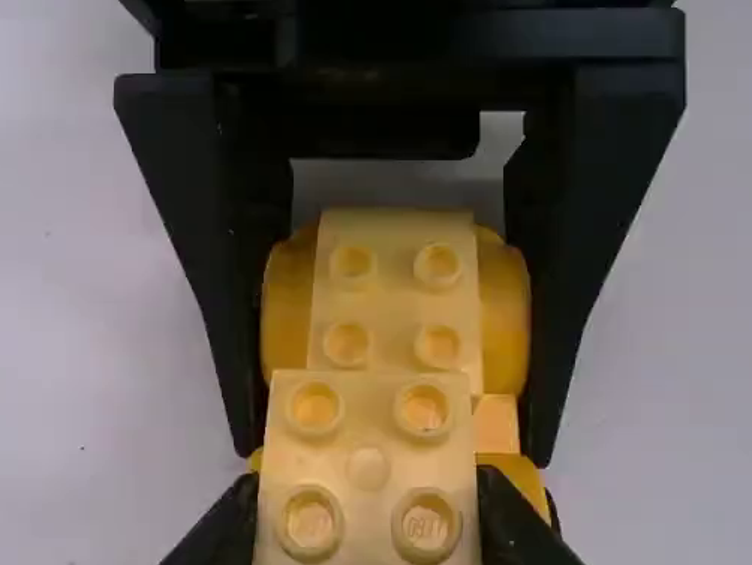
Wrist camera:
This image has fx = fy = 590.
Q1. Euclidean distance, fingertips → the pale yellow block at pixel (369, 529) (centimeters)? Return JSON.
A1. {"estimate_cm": 1.3}

